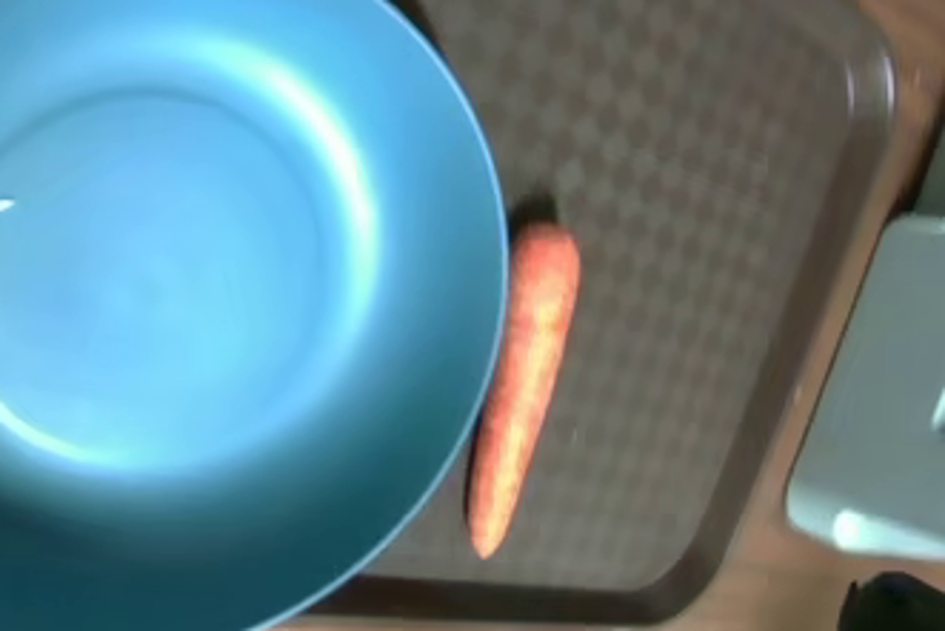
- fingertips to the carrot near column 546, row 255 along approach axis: 23.6 centimeters
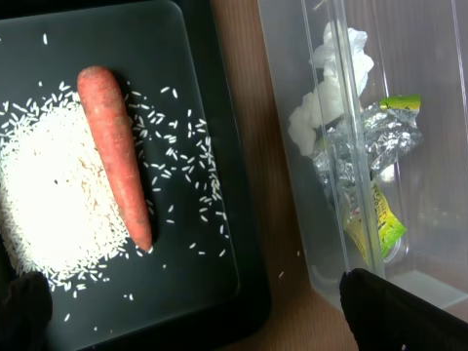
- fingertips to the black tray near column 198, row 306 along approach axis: 12.1 centimeters
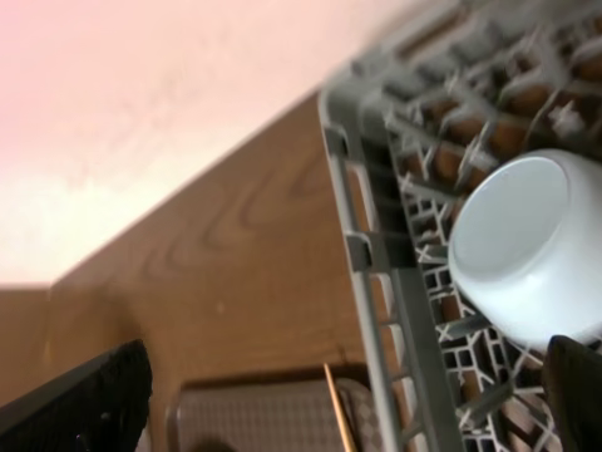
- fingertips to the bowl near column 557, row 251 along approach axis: 10.7 centimeters
